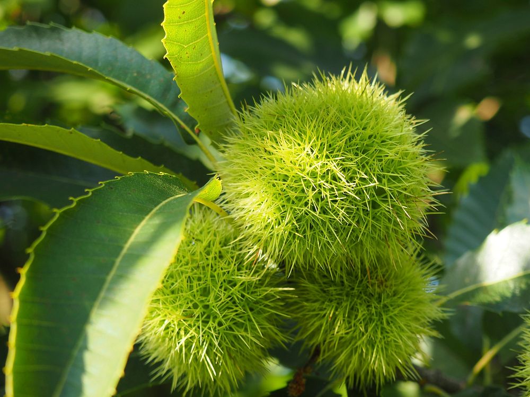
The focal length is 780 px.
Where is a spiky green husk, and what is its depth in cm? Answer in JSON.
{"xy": [328, 172], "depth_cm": 22.6}
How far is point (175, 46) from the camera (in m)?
0.235
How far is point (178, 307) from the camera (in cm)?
23.2
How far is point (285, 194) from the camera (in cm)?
22.6
